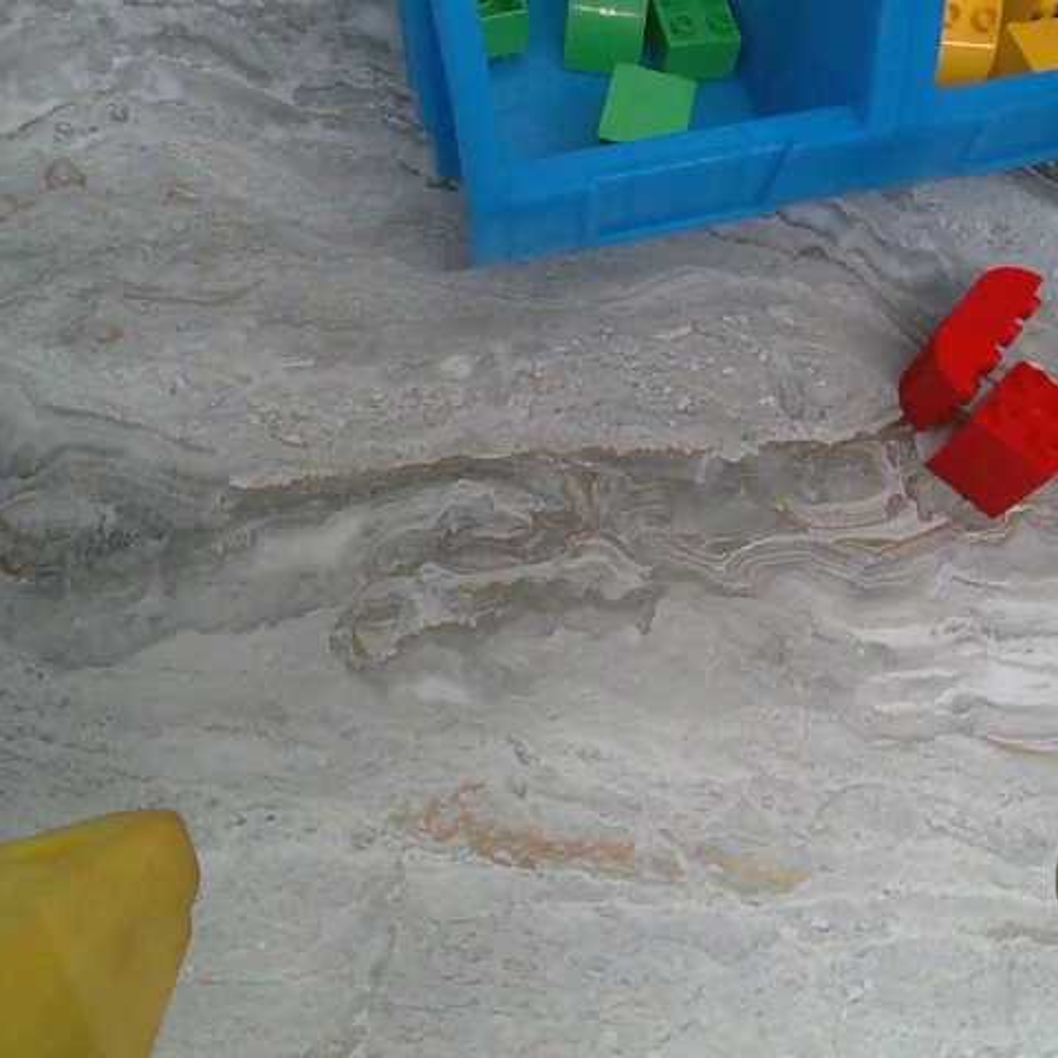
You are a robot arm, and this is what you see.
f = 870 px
If you had to point to where the blue bin at column 832, row 109 isn't, would you point left or right of centre?
=> Left
If the picture were reflected across its vertical centre line, is the red lego at column 988, row 318 then to the right or left of the studded green brick at column 622, row 42?
=> Left
Suppose a hand passes sideways just in front of the lens, blocking the red lego at column 988, row 318 later than the studded green brick at column 622, row 42. From which side, right or left, did it enter?
=> Left
